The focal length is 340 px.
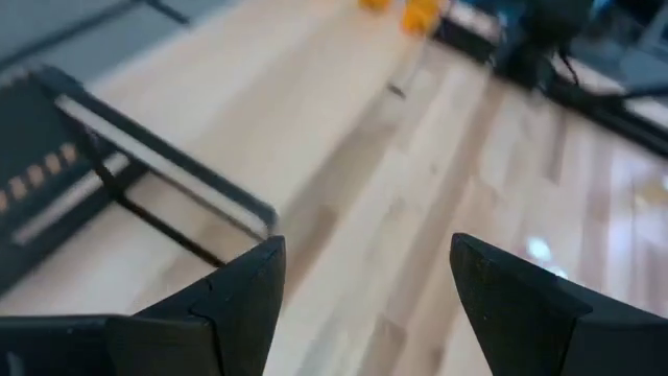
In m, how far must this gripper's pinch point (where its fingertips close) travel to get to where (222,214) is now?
0.146

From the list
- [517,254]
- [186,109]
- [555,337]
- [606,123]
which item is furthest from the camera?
[606,123]

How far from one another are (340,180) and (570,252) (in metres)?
0.344

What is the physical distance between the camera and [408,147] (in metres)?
0.518

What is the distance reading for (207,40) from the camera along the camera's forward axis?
332 mm

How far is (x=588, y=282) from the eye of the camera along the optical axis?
0.457 metres

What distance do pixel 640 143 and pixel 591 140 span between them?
116 mm

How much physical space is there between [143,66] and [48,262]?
21.6 centimetres

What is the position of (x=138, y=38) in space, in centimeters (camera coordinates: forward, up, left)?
(167.3, 76.6, 99.6)

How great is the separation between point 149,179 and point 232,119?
0.180m

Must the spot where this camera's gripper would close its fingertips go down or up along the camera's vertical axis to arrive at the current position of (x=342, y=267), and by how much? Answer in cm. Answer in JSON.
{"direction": "down", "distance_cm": 7.0}

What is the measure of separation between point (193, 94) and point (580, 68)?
84.6 centimetres

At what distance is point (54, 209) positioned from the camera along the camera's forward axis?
0.348 meters

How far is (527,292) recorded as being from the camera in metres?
0.069

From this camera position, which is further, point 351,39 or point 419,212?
point 419,212

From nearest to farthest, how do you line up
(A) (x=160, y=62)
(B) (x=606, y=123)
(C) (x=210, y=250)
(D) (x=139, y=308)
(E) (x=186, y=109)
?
(E) (x=186, y=109), (A) (x=160, y=62), (D) (x=139, y=308), (C) (x=210, y=250), (B) (x=606, y=123)

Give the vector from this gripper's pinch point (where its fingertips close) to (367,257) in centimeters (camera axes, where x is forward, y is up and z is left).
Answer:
(29.8, -6.0, -2.7)

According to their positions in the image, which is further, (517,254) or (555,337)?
(517,254)

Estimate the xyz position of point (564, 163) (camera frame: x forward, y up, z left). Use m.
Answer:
(0.578, 0.048, -0.391)

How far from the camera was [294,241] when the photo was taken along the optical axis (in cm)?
39.8

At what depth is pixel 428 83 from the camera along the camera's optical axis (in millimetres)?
615

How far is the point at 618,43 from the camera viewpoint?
1959mm

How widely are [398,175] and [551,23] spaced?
39.5cm

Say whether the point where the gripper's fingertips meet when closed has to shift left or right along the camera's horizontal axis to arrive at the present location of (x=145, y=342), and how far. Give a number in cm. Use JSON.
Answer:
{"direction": "left", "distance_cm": 3.4}

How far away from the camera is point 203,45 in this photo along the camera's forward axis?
1.075 ft

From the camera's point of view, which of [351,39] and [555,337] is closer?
[555,337]

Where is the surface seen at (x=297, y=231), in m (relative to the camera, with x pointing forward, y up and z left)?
(0.407, -0.048, 0.047)
